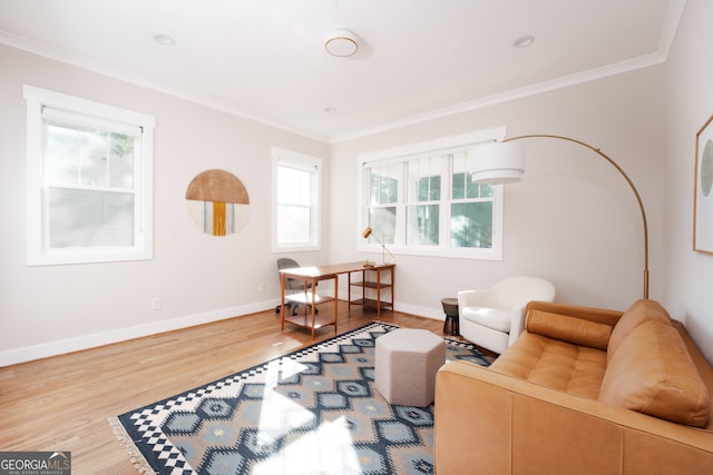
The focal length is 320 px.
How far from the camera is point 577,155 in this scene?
3213 mm

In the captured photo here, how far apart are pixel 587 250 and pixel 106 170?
4913 mm

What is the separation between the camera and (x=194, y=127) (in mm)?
3756

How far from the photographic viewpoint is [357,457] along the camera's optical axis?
1651 millimetres

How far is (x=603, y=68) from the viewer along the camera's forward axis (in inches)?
119

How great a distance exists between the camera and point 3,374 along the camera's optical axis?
8.26 ft

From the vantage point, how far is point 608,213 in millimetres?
3053

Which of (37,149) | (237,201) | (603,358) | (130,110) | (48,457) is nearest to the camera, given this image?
(48,457)

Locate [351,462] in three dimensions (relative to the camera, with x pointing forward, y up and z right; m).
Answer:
(1.62, -1.15, -0.03)

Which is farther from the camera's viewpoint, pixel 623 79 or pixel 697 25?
pixel 623 79

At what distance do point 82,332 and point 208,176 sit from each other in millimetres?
2035

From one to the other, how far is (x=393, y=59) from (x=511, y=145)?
1361 millimetres

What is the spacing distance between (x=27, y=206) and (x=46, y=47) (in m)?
1.39

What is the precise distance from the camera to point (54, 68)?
2807 mm

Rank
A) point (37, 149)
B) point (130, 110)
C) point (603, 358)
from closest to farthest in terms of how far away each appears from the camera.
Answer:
point (603, 358) < point (37, 149) < point (130, 110)

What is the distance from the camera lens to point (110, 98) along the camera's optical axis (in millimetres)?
3129

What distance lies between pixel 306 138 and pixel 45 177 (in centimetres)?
319

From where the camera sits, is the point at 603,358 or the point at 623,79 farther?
the point at 623,79

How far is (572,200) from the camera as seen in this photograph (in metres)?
3.24

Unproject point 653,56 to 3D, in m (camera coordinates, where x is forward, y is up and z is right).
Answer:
(2.80, 1.61, 2.64)

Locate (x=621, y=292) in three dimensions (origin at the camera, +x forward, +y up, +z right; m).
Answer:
(3.00, -0.52, 2.51)

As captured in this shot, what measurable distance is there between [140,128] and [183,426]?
300cm

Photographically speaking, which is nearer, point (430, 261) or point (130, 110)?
point (130, 110)
